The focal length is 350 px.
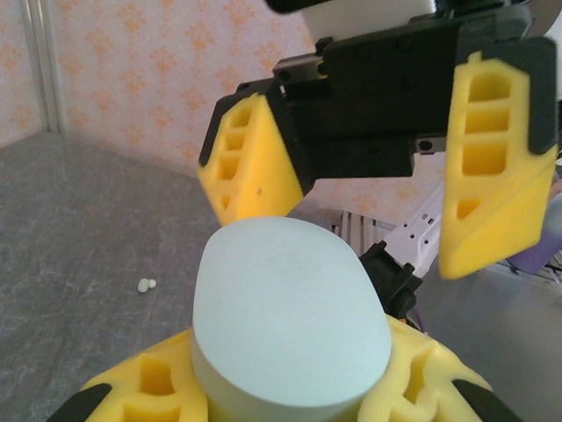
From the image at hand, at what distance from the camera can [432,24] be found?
126 mm

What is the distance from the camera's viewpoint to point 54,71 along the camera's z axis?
0.755m

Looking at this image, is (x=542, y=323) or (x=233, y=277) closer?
(x=233, y=277)

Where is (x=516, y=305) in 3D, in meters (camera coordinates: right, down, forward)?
(0.476, 0.186, 0.678)

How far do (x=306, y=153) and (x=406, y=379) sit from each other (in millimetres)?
133

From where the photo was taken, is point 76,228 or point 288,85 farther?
point 76,228

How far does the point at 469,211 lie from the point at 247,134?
0.274 ft

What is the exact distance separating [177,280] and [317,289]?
1.649 ft

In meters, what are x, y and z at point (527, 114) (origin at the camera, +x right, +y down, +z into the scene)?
(0.067, -0.026, 0.092)

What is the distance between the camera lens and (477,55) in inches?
4.20

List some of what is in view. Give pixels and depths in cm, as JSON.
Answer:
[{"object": "grey speckled table", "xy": [79, 220], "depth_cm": 59.1}]

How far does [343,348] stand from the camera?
6.0 cm

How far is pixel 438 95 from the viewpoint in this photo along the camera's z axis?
139 mm

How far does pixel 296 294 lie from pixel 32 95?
92.7cm

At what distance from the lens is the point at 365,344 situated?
63 mm

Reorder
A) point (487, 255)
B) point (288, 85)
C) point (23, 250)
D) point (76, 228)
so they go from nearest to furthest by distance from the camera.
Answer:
point (487, 255) → point (288, 85) → point (23, 250) → point (76, 228)

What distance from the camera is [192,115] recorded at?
0.762 meters

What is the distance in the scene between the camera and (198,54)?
27.15 inches
